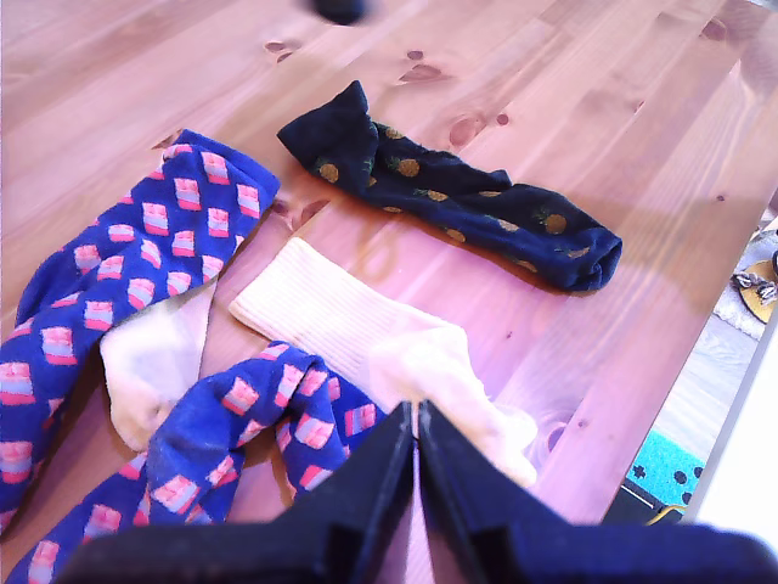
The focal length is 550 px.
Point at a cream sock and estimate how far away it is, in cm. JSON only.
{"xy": [401, 353], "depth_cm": 34.6}
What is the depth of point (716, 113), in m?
0.507
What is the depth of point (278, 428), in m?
0.306
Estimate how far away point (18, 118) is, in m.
0.442
